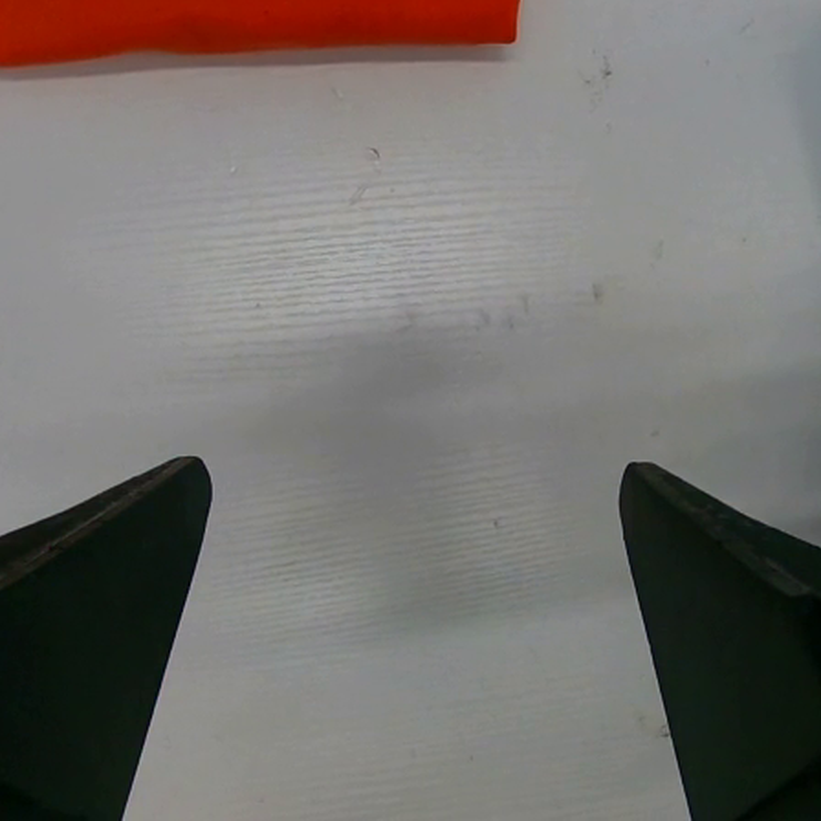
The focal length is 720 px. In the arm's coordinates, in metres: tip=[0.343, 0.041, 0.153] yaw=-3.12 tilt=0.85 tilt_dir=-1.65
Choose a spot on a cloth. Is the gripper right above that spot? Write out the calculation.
Cloth: pixel (4, 4)
Where the gripper would land: (389, 422)
Gap right in the image ≈ -0.131 m
Gap up in the image ≈ 0.145 m
Image right, in the arm's axes = (cos(yaw), sin(yaw)) = (cos(-3.12), sin(-3.12)) = (-1.000, -0.022)
Image up, in the arm's axes = (-sin(yaw), cos(yaw)) = (0.022, -1.000)
Move = gap right × image right + gap up × image up = -0.131 × (-1.000, -0.022) + 0.145 × (0.022, -1.000) = (0.134, -0.142) m
New position = tip + move = (0.343, 0.041) + (0.134, -0.142) = (0.477, -0.101) m
Distance to move = √(0.134² + (-0.142)²) = 0.195 m
Lined up (within 0.02 m)? 0.195 ≥ 0.02, so no
